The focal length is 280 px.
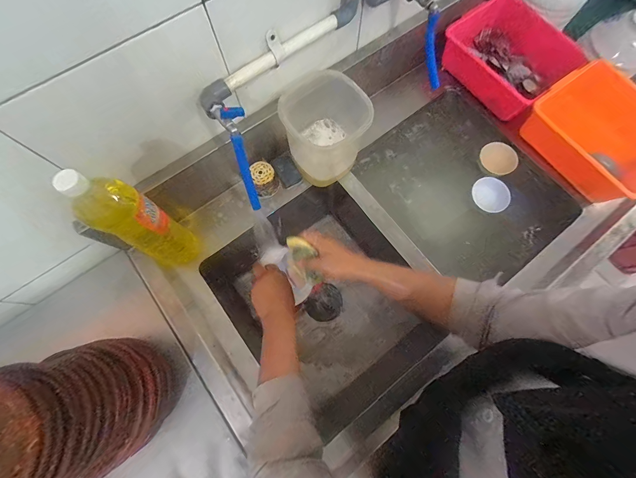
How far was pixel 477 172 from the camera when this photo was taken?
2.387 ft

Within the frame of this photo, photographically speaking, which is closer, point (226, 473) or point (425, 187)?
point (226, 473)

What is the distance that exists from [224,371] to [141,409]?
0.474 feet

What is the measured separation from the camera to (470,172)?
73.3 cm

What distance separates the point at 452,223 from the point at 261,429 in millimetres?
609

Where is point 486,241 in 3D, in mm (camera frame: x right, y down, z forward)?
(411, 7, 686)

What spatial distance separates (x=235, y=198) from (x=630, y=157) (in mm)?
972

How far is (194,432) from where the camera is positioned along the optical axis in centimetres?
52.8

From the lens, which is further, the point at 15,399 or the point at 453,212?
the point at 453,212

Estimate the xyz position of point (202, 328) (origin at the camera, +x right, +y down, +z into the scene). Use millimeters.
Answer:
(-243, 188, 594)

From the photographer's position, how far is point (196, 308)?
608 millimetres

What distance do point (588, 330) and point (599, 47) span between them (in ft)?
2.76

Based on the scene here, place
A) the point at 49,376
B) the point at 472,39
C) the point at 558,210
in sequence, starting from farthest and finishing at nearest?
the point at 472,39
the point at 558,210
the point at 49,376

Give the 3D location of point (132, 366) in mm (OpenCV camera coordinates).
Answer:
(-323, 221, 491)

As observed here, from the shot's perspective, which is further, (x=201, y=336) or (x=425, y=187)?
(x=425, y=187)

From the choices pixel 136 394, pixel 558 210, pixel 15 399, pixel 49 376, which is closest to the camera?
pixel 15 399

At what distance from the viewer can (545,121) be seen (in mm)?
635

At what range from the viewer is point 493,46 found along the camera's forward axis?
76.3cm

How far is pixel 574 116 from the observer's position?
28.07 inches

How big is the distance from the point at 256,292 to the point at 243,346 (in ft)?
0.47

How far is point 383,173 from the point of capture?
29.42 inches

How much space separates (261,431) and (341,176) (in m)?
0.54

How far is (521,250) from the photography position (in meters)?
0.66
